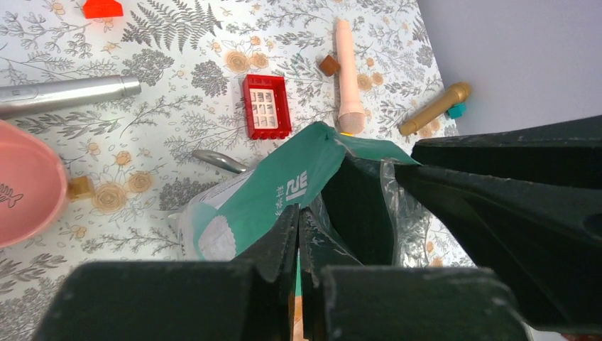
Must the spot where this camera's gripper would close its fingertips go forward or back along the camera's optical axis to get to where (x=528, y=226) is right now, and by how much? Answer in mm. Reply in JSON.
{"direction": "back", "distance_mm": 52}

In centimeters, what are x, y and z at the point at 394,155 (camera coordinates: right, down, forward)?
(4.2, -0.8, 13.9)

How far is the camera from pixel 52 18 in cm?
41.1

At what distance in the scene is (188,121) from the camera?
1.519ft

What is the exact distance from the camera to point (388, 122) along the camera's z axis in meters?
0.639

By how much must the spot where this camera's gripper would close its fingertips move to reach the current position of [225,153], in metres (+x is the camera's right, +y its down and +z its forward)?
(-0.119, -0.051, 0.329)

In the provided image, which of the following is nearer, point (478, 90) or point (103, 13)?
point (103, 13)

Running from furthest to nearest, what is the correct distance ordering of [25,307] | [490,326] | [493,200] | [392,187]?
[25,307] > [392,187] > [493,200] > [490,326]

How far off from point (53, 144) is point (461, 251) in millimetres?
744

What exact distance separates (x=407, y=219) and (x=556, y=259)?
52mm

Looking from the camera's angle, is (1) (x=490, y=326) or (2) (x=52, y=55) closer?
(1) (x=490, y=326)

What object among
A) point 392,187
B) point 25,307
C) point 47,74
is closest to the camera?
point 392,187

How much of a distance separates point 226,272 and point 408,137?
26.39 inches

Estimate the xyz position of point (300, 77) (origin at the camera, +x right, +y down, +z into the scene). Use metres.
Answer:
(-0.003, -0.178, 0.566)

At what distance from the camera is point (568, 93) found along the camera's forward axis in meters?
0.568

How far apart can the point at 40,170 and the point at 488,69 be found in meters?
0.828

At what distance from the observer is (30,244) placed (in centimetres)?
35.7

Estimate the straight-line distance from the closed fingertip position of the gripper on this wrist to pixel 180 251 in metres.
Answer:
0.332

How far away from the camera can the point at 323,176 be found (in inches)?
5.63

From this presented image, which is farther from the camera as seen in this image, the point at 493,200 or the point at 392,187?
the point at 392,187

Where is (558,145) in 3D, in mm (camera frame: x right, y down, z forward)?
(85, -9, 100)

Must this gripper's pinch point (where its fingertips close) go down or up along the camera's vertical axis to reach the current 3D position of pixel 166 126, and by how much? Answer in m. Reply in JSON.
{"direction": "up", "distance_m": 0.089}

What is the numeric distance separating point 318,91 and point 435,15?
1.405ft

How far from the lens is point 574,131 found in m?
0.099

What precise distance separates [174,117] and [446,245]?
58.2 cm

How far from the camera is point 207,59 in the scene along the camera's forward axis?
0.495 m

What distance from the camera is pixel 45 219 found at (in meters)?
0.326
